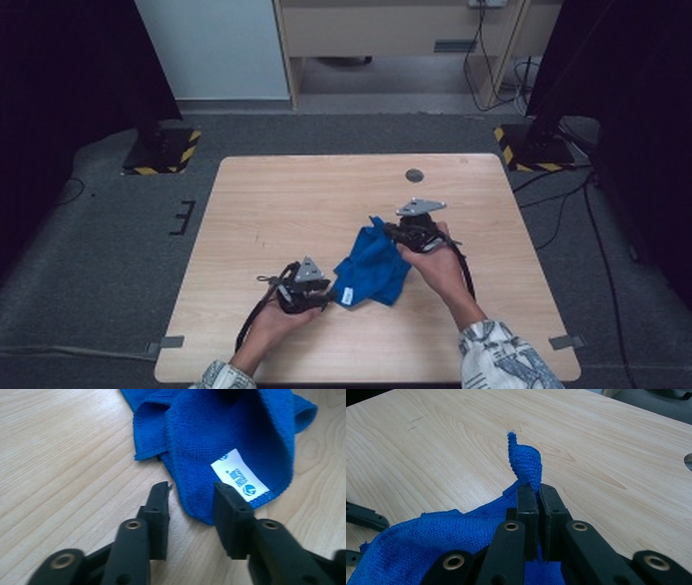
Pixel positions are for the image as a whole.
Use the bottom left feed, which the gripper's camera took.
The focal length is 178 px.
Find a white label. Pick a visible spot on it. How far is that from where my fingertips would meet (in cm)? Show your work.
Where the fingertips would meet: at (188, 498), depth ≈ 11.4 cm
White label: at (241, 475), depth ≈ 11.2 cm
Ahead = object depth − fingertip depth = 11.2 − 11.4 = -0.2 cm
Right of the fingertips ≈ 3.3 cm
Down from the fingertips ≈ -1.5 cm
Total distance = √(ahead² + right² + down²) = √((-0.2)² + 3.3² + (-1.5)²) = 3.6 cm
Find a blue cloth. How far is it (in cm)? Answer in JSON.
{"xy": [228, 434], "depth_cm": 13.0}
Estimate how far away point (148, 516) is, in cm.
7.1
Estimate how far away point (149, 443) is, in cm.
12.9
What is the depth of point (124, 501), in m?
0.115
